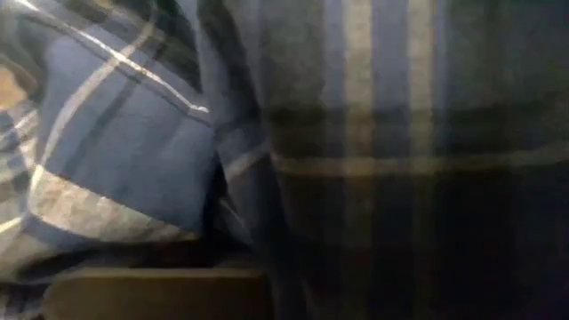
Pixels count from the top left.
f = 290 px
Q: Depth estimate for pixel <164, 301>, please.
A: 1.4 inches
